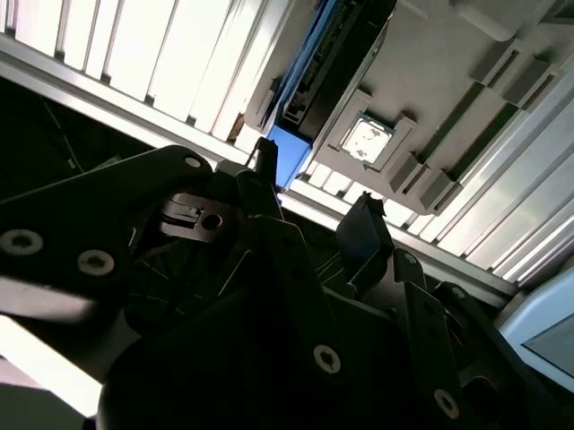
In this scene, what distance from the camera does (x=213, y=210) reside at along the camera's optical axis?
10.3 cm

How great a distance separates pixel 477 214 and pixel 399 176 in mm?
106

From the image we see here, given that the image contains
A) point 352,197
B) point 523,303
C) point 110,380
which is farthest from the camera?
point 523,303

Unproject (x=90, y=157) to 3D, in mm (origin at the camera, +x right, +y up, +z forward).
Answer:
(-679, 195, 1223)

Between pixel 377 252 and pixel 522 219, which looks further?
pixel 522 219

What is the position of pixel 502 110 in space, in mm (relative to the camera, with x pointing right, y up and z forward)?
(184, 87, 298)

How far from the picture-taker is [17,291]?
0.06m

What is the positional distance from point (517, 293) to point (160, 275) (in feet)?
4.02

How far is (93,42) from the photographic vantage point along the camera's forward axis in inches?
11.48

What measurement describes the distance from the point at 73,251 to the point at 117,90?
0.30 m

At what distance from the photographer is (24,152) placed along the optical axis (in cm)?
122.0

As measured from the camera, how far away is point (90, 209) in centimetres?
7.3

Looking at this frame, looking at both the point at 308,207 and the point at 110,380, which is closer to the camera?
the point at 110,380

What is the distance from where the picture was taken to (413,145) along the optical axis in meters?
0.32

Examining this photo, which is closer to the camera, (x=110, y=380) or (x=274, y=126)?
(x=110, y=380)

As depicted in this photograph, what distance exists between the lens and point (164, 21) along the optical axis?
0.924ft

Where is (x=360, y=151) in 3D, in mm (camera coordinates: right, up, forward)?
(66, 54, 313)

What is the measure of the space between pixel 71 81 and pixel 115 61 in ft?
0.15

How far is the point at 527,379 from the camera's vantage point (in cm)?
9.1

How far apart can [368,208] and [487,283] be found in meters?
0.34

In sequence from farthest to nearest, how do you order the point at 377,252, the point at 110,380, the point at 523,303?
the point at 523,303, the point at 377,252, the point at 110,380

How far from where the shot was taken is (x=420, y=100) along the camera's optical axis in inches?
11.77
